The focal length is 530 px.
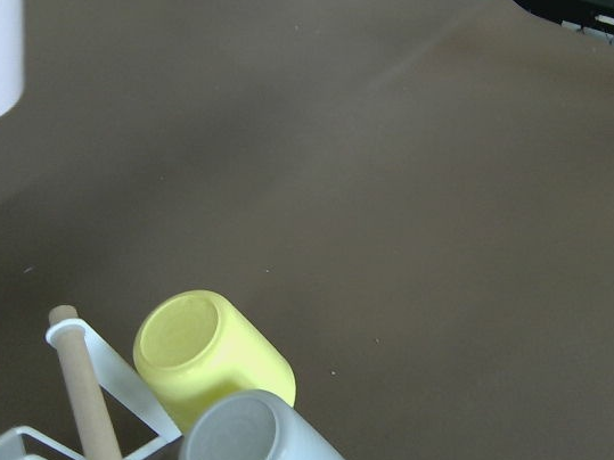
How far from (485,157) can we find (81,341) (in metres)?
0.416

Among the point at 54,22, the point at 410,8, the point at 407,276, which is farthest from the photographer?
the point at 54,22

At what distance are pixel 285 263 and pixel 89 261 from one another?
207 millimetres

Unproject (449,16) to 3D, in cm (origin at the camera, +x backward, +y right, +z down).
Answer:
(-70.1, 19.1, -28.6)

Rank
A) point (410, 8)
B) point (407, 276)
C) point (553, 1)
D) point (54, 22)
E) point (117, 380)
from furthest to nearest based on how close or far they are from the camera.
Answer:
point (54, 22)
point (410, 8)
point (553, 1)
point (407, 276)
point (117, 380)

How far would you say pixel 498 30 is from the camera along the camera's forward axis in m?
0.660

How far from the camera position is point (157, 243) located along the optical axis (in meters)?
0.538

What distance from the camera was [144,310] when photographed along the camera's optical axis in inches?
19.24

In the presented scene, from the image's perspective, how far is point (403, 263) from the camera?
18.46 inches

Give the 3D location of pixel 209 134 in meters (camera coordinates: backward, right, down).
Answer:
(-0.635, -0.118, -0.115)

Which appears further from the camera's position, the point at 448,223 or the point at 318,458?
the point at 448,223

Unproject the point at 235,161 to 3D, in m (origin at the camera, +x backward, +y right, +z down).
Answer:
(-0.596, -0.081, -0.078)

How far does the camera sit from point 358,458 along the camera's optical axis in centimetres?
37.3

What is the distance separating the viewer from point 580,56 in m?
0.600

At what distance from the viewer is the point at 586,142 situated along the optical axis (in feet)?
1.697

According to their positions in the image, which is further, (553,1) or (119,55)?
(119,55)

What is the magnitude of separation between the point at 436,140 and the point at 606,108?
6.93 inches

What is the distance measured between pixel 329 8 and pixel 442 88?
0.260m

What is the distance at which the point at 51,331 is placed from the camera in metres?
0.265

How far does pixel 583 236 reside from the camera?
1.483 feet

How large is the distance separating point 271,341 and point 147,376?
0.631 feet

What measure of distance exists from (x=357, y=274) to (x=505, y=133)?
0.227m

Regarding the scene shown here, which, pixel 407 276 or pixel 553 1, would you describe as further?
pixel 553 1
